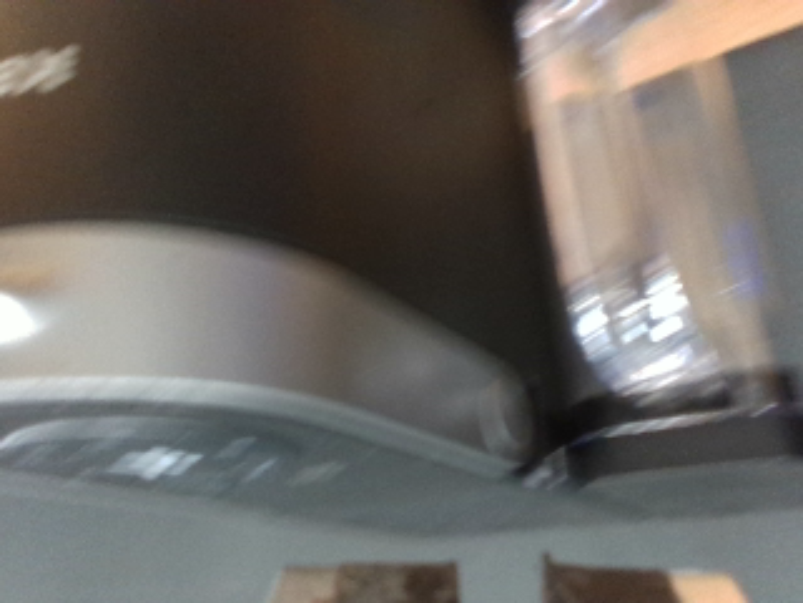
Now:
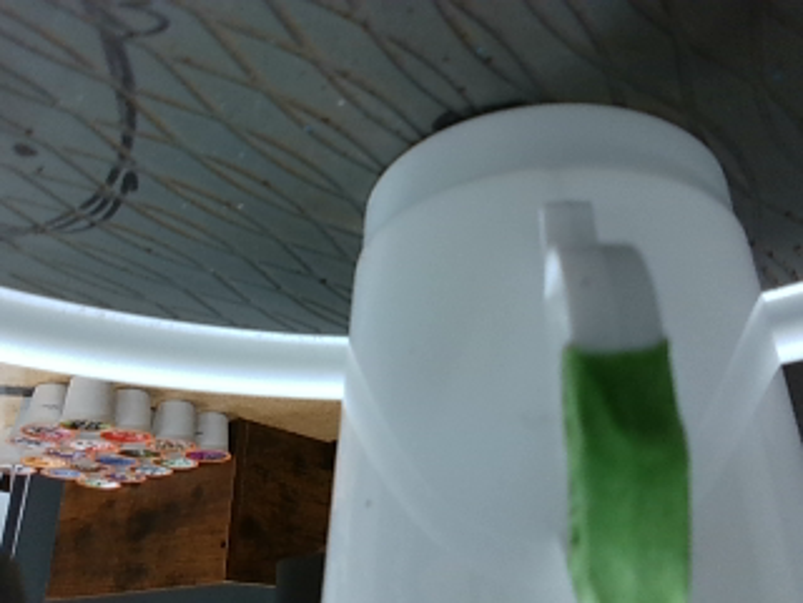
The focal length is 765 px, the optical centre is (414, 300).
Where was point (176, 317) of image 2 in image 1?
out of view
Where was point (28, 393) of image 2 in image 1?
out of view
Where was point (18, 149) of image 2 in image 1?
out of view
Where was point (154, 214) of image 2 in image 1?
out of view
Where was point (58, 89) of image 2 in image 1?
out of view
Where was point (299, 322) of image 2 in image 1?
out of view
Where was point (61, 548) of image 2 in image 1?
out of view
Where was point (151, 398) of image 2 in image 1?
out of view
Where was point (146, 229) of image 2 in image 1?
out of view
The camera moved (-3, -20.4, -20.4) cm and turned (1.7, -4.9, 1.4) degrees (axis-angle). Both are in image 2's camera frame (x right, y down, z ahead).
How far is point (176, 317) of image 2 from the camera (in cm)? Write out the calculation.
Same point in image 1: out of view, so can't triangulate
Depth ≈ 17.6 cm
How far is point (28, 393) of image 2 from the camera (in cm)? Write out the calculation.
Same point in image 1: out of view, so can't triangulate
Depth ≈ 76.4 cm
